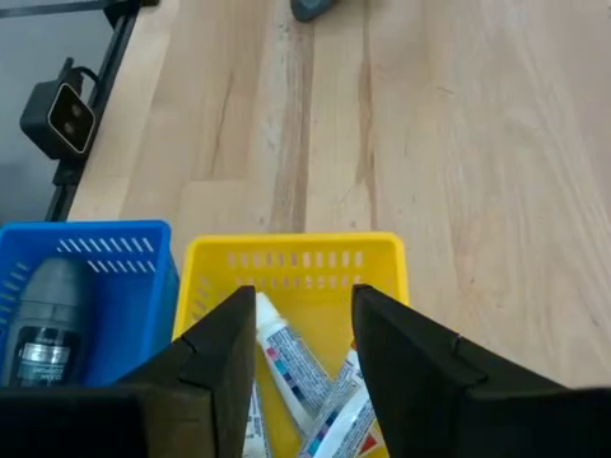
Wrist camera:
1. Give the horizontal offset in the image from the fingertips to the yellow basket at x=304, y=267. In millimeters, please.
12 millimeters right
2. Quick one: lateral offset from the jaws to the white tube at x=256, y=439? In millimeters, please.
14 millimeters left
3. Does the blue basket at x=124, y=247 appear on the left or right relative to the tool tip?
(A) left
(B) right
A
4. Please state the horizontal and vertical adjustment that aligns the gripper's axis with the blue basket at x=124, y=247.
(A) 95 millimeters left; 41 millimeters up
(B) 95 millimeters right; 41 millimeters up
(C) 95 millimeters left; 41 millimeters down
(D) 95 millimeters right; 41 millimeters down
C
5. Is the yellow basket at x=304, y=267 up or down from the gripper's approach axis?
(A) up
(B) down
B
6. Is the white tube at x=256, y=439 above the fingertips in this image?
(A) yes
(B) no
B
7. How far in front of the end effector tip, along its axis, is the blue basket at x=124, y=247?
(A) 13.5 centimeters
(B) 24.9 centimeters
A
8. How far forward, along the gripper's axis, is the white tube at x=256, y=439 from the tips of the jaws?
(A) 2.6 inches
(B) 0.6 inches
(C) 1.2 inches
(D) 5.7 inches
A
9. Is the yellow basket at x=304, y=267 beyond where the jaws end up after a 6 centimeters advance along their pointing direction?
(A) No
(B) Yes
B
